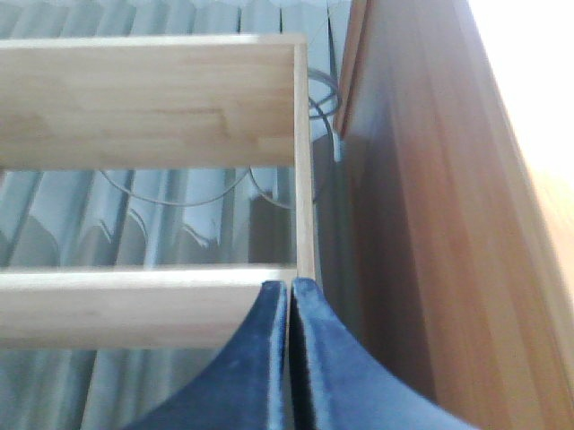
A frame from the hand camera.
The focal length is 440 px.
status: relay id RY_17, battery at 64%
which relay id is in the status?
the relay id is RY_17.
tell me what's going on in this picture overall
a pale wooden frame stands in front of a grey, ridged surface, with a large brown panel along the right side. thin wires loop around behind the frame, and dark pointed gripper tips poke up from the bottom.
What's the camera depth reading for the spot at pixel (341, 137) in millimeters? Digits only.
963
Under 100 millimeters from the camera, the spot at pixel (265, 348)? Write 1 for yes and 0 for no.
1
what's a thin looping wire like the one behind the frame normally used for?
carrying power or signals
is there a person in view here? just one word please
no
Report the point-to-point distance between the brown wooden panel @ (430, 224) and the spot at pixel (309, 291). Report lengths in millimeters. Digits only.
390
